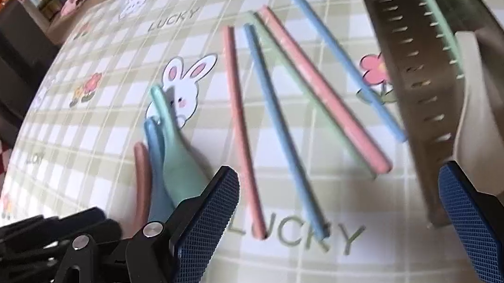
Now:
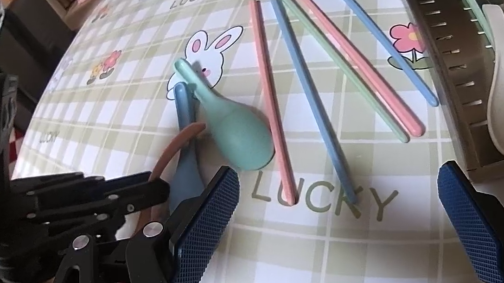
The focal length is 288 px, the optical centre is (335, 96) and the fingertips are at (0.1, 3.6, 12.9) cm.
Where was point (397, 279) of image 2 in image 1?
out of view
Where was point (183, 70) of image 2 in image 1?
[158, 100]
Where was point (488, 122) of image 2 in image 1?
[455, 158]
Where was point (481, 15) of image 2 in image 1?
[453, 42]
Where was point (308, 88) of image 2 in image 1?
[278, 122]
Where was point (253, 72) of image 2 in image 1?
[226, 104]
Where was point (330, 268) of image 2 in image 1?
out of view
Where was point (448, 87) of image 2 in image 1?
[415, 122]
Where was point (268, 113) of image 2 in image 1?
[239, 148]
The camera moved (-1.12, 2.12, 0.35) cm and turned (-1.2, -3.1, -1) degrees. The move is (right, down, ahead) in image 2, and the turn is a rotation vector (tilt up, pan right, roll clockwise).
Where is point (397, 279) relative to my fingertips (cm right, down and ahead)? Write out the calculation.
Same point in image 1: out of view, so can't triangulate
Depth ~ 13.1 cm
Right of the camera ~ 3.3 cm
Down from the camera ~ 10.1 cm
Offset = (right, down, depth) - fingertips = (3.3, 10.1, 13.1) - (0.1, 3.6, 12.9) = (3.2, 6.5, 0.2) cm
Would the fingertips close on that exact spot? no
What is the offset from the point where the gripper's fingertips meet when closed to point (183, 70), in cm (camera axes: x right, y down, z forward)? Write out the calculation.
Same point in image 1: (158, 100)
Lens distortion: too large to triangulate
Depth ~ 24.5 cm
Right of the camera ~ -14.5 cm
Down from the camera ~ -2.5 cm
Offset = (right, down, depth) - fingertips = (-14.5, -2.5, 24.5) - (0.1, 3.6, 12.9) = (-14.6, -6.1, 11.6) cm
Would the fingertips close on that exact spot? no
